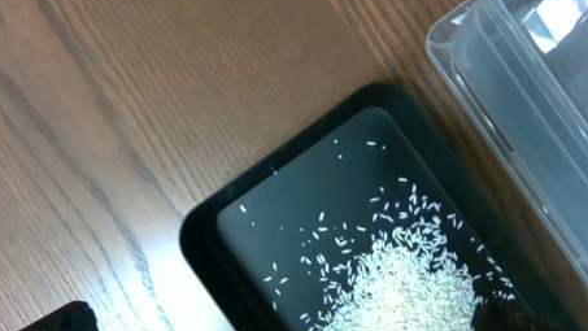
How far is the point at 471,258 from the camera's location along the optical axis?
312 millimetres

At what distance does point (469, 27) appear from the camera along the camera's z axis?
0.284m

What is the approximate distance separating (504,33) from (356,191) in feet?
0.475

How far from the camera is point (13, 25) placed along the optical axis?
331 millimetres

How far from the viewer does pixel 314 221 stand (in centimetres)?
31.7

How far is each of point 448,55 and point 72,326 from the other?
303 mm

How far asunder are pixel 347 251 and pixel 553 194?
15.5 cm

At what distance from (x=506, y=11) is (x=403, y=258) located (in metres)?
0.179

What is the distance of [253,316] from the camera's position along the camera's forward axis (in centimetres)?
31.6

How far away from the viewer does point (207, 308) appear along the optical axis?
0.318 meters

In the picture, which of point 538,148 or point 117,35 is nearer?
point 538,148

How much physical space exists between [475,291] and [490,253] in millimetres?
30

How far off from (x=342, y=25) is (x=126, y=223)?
0.225m

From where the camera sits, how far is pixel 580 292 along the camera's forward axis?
0.308 meters

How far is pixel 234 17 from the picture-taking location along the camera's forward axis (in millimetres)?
324

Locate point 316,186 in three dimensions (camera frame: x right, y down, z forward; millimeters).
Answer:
(16, 16, 318)

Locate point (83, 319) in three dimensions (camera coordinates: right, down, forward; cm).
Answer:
(-4.5, 3.3, 8.7)

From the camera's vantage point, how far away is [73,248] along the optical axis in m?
0.323

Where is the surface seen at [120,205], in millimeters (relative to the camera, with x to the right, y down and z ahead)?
(-135, 31, 322)
